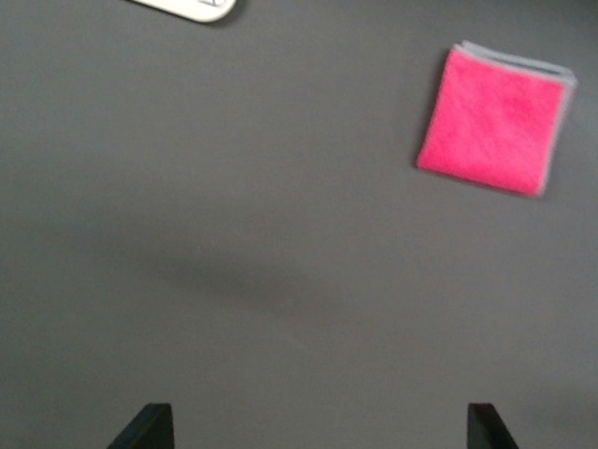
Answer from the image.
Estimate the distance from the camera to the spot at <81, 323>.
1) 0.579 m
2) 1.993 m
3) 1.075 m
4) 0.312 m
1) 0.579 m

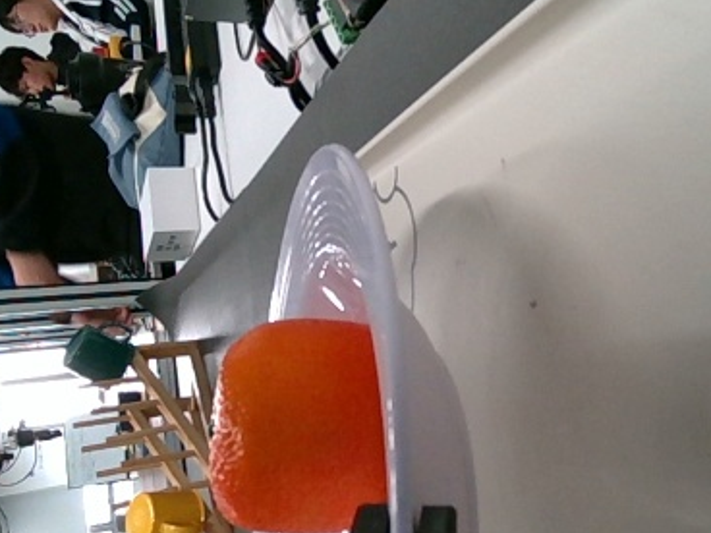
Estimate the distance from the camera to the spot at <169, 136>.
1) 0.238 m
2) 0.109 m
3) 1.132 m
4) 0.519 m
3) 1.132 m

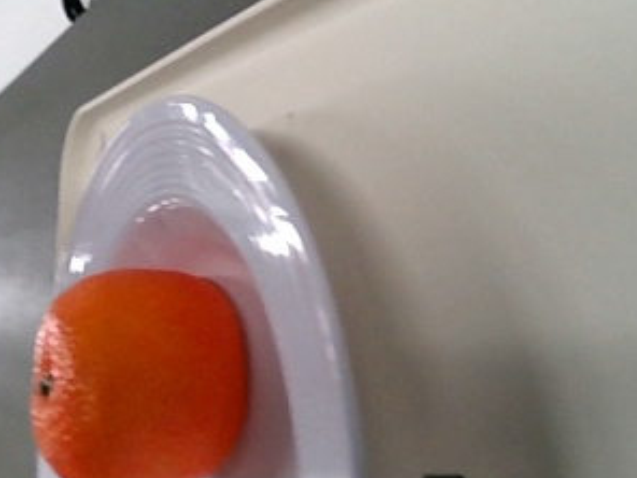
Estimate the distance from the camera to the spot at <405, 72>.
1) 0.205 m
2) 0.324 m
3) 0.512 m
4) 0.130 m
1) 0.205 m

